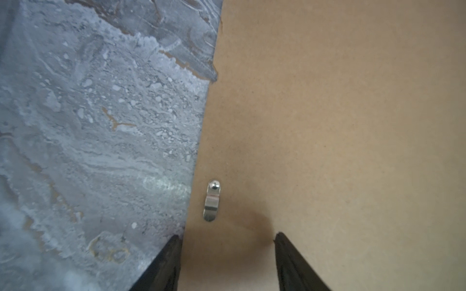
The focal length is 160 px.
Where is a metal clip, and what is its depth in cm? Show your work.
Position in the image: (212, 200)
Opposite edges: (209, 221), (215, 180)
Span in pixels = sqrt((215 - 209)^2 + (221 - 180)^2) = 41 px
True span ≈ 2.4 cm
Distance = focal length * true span / span in pixels = 160 * 2.4 / 41 = 9.4 cm
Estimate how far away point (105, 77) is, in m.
0.10
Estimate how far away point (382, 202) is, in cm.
10.8
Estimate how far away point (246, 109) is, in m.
0.10
